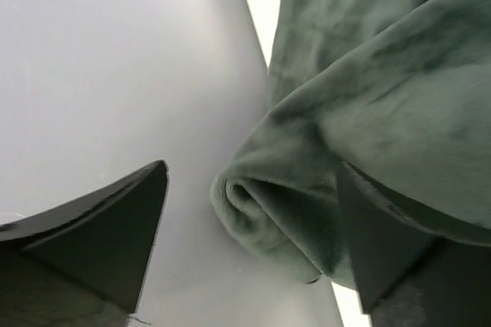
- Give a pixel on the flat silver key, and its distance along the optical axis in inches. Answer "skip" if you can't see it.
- skip
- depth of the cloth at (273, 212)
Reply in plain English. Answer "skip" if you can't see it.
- I'd say 10.1 inches.
